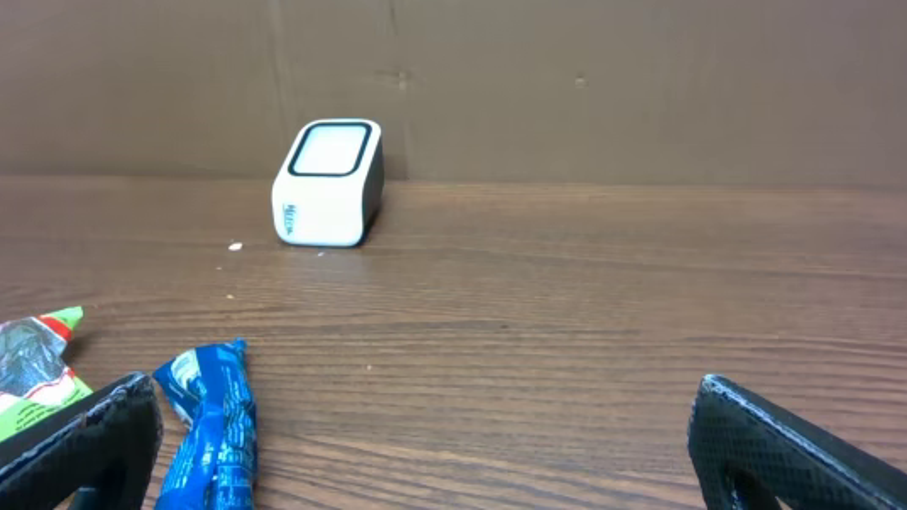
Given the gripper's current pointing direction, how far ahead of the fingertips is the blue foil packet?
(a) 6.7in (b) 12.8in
a
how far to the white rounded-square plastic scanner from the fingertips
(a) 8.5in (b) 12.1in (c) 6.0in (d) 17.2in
d
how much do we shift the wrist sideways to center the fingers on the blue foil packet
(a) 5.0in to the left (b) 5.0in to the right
a
